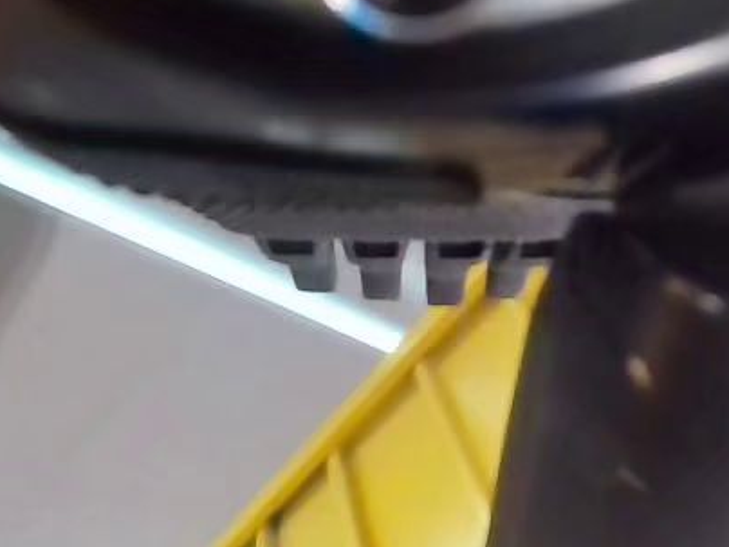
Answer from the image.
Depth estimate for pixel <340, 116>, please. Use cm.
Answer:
Close to 5.0 centimetres.
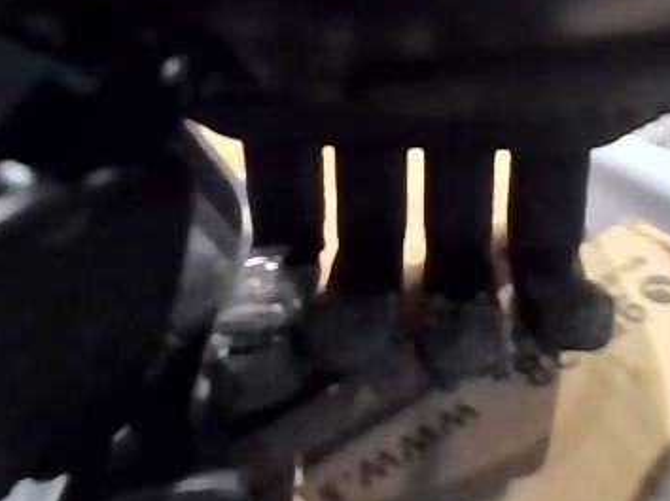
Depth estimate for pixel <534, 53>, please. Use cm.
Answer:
Close to 5.4 centimetres.
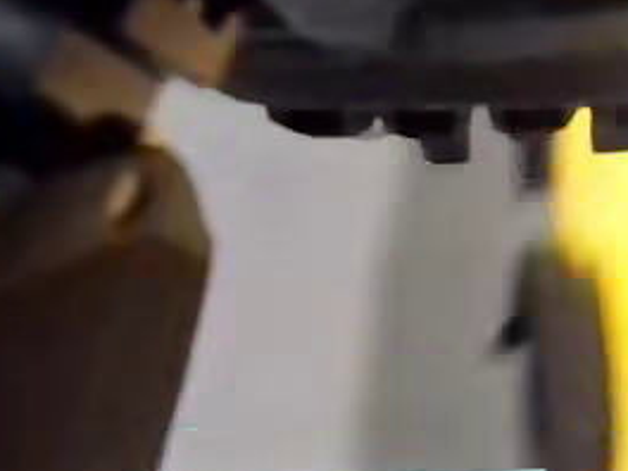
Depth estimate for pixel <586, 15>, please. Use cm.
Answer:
Close to 5.3 centimetres.
